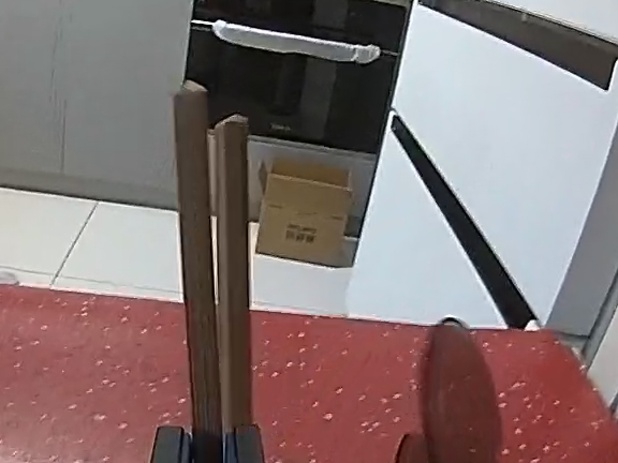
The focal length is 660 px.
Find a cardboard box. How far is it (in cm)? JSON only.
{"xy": [308, 197], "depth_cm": 176.5}
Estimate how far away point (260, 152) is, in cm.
192.9
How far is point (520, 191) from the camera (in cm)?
69.1
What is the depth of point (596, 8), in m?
0.53
